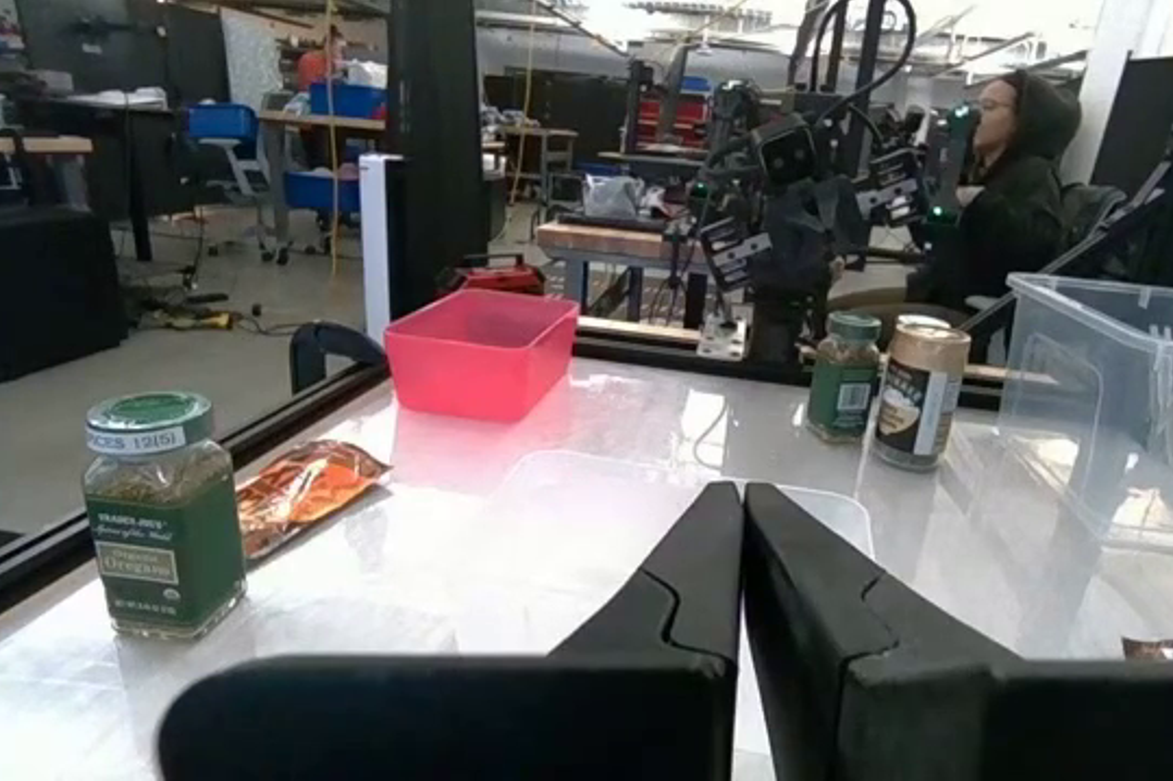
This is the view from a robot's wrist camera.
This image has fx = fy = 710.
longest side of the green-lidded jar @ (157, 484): 11.3 cm
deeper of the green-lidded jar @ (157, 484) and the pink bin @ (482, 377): the pink bin
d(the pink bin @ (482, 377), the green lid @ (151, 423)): 29.5 cm
